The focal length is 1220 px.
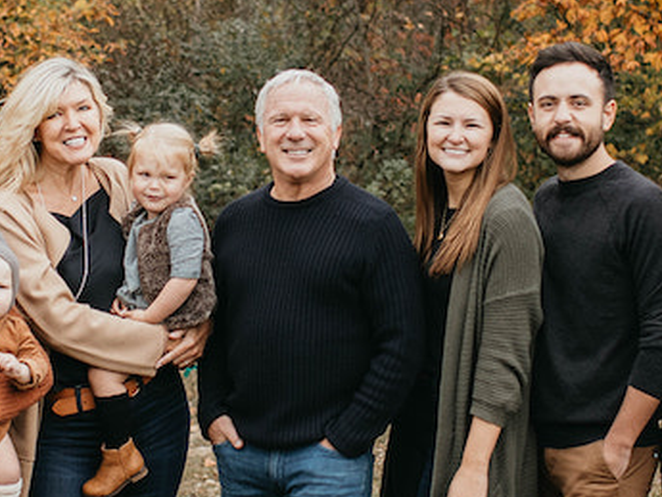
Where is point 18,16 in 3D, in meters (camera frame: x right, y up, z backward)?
(-3.28, 2.42, -12.98)

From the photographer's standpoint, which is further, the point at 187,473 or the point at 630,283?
the point at 187,473

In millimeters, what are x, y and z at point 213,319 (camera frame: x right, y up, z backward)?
(-369, -224, -3840)

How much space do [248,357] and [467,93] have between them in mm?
1015

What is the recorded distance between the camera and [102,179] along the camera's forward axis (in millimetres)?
3923

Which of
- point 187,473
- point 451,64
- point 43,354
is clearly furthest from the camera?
point 451,64

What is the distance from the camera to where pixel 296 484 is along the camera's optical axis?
3.63m

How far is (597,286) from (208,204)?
885 cm

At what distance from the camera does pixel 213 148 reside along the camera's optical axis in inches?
159

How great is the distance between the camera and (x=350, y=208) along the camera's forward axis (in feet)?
12.0

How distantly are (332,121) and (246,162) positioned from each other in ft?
27.5

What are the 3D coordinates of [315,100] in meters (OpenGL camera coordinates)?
(-0.05, 0.43, -3.61)

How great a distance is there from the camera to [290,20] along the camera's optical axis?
43.1ft

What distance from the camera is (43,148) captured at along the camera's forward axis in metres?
3.76

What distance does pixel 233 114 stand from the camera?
41.7 ft

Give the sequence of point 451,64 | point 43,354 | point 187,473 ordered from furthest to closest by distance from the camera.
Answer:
point 451,64
point 187,473
point 43,354

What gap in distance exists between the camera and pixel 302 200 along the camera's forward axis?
371 cm

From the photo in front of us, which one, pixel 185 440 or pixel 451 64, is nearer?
pixel 185 440

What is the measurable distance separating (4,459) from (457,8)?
10.4m

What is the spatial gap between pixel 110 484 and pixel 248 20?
993 cm

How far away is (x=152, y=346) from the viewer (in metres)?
3.62

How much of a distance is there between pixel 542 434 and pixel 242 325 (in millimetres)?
953
